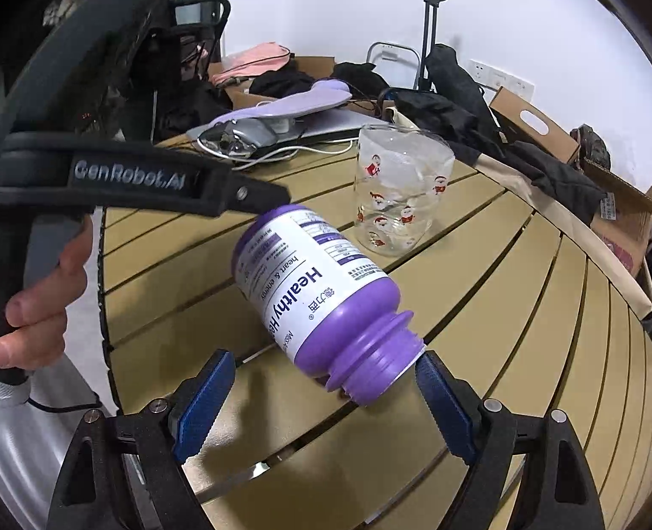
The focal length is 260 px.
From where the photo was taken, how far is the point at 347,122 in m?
0.407

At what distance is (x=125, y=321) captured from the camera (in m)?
0.148

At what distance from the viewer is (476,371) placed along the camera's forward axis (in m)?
0.138

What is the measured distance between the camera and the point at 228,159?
28.3 centimetres

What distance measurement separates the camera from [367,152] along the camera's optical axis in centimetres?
16.4

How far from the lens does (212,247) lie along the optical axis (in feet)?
0.670

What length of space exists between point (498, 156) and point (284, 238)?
537mm

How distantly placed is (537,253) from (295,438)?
30.9 cm

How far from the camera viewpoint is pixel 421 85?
0.652 metres

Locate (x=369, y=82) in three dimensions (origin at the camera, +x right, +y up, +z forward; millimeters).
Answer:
(145, 611, 719)

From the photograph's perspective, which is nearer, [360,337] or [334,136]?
[360,337]

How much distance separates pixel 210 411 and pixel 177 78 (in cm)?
122.0

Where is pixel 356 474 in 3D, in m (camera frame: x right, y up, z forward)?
(0.015, -0.102, 0.098)

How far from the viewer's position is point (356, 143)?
392mm

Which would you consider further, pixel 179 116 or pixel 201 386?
pixel 179 116

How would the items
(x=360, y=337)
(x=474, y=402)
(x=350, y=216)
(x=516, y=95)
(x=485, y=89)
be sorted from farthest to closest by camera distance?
(x=485, y=89)
(x=516, y=95)
(x=350, y=216)
(x=360, y=337)
(x=474, y=402)

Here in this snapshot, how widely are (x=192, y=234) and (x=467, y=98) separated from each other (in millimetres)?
774

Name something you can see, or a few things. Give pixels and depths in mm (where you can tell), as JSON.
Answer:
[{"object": "clear glass", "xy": [398, 190]}, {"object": "purple supplement bottle", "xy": [316, 297], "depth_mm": 106}]
